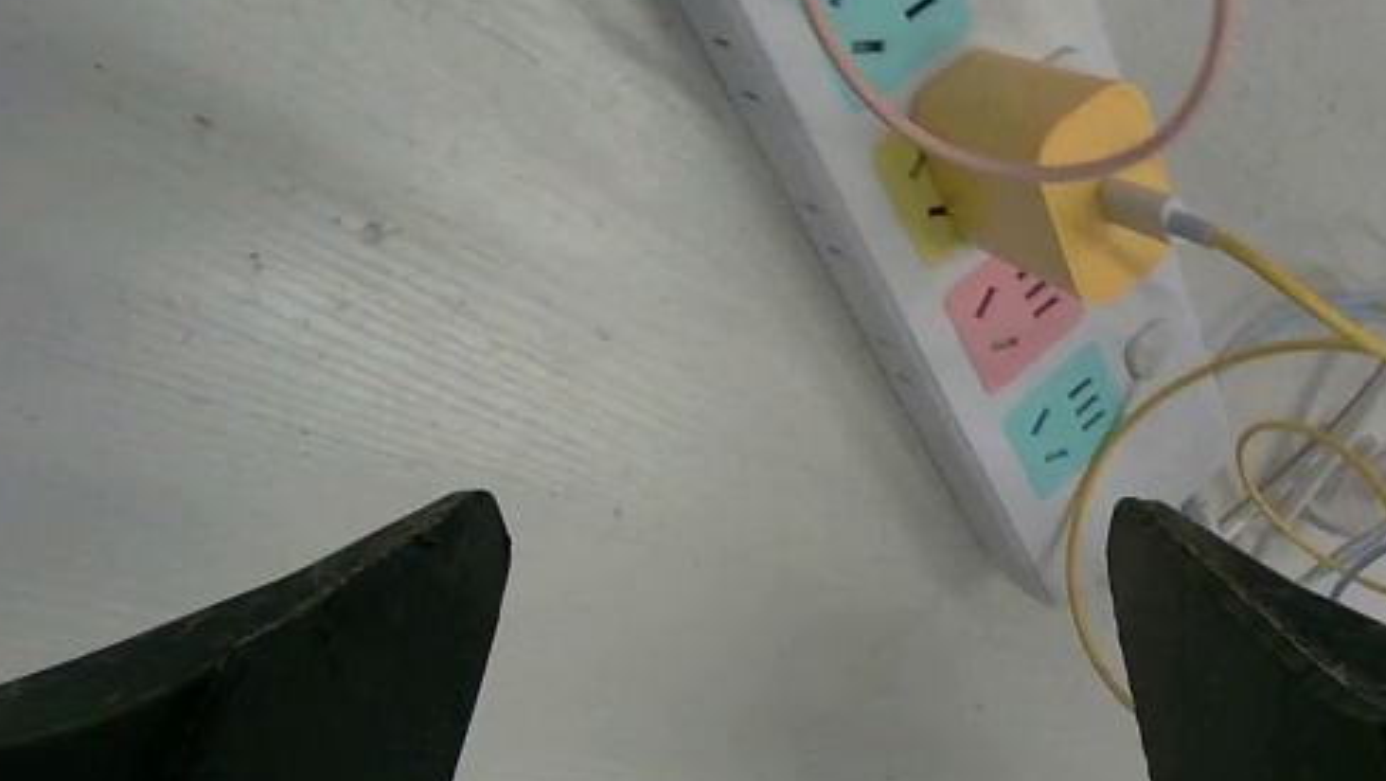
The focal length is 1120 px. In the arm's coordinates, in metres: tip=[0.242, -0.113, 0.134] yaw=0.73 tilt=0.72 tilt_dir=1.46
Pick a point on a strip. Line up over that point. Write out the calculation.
Strip: pixel (825, 188)
Where the gripper would land: (526, 285)
Error right in the picture ~ 0.057 m
Error up in the picture ~ 0.019 m
Picture right, in the arm's axes = (cos(yaw), sin(yaw)) = (cos(0.73), sin(0.73)) = (0.745, 0.667)
Picture up, in the arm's axes = (-sin(yaw), cos(yaw)) = (-0.667, 0.745)
Move = error right * picture right + error up * picture up = 0.057 * (0.745, 0.667) + 0.019 * (-0.667, 0.745) = (0.030, 0.052) m
Target = tip + move = (0.242, -0.113) + (0.030, 0.052) = (0.272, -0.061) m
Distance to move = sqrt(0.030**2 + 0.052**2) = 0.060 m
Lined up before the move (within 0.02 m)? 0.060 >= 0.02, so no
